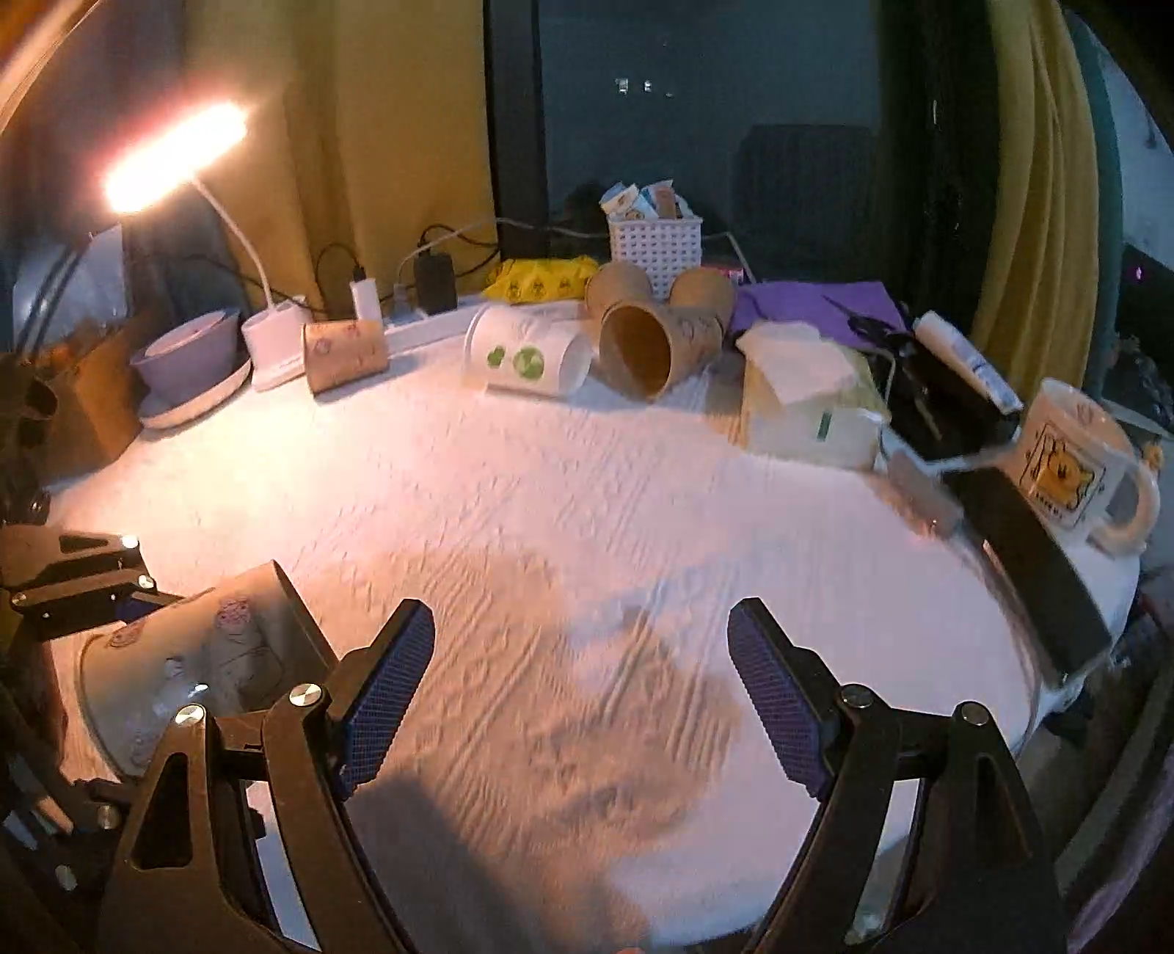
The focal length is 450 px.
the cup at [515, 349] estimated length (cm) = 9.9
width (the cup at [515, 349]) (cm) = 5.9
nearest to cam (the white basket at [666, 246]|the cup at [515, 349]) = cup
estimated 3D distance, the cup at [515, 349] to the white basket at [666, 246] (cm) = 23.2
